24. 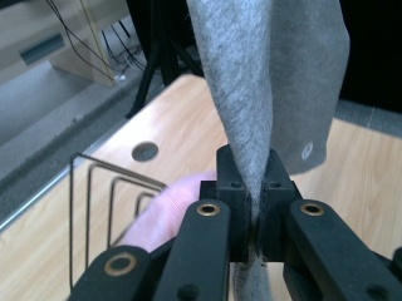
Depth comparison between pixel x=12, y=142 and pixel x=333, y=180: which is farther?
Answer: pixel x=12, y=142
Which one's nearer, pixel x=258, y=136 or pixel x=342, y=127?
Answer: pixel x=258, y=136
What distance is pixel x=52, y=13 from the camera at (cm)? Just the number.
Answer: 127.1
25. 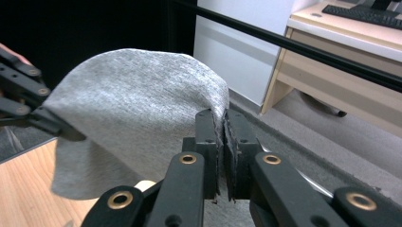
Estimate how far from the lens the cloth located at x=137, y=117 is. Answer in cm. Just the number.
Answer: 14.1
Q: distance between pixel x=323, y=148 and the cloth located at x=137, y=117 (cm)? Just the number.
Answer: 149.8
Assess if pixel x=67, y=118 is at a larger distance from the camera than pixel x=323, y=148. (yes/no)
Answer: No.
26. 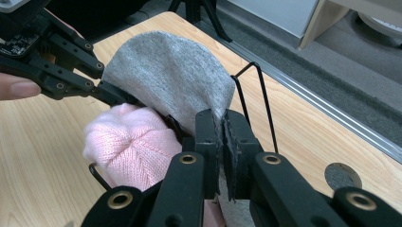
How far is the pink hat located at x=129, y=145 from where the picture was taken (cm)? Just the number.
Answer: 11.4
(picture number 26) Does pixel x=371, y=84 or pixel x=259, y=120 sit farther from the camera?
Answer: pixel x=371, y=84
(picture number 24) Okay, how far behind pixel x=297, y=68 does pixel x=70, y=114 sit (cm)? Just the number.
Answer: 139.2
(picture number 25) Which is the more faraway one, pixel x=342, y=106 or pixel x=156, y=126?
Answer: pixel x=342, y=106
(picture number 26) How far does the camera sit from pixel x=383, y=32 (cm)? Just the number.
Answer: 130.5
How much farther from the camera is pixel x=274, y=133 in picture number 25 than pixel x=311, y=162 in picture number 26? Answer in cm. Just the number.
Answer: 111.3
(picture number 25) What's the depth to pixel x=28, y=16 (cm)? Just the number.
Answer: 91.5
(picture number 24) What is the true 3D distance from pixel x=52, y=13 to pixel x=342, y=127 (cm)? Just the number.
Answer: 134.6
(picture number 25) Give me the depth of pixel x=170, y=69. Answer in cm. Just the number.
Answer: 12.8
